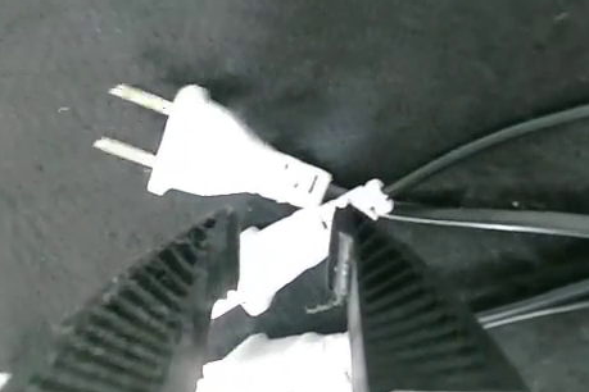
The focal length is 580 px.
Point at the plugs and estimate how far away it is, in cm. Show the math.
Location: (216, 154)
Endpoints: (210, 195), (217, 102)
Apparent size = sqrt((217 - 210)**2 + (195 - 102)**2) = 93 px
True size ~ 2.3 cm
Depth = focal length * true size / apparent size = 580 * 2.3 / 93 = 14.3 cm
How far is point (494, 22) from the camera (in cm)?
11.5
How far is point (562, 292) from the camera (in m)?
0.128
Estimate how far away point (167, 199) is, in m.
0.154
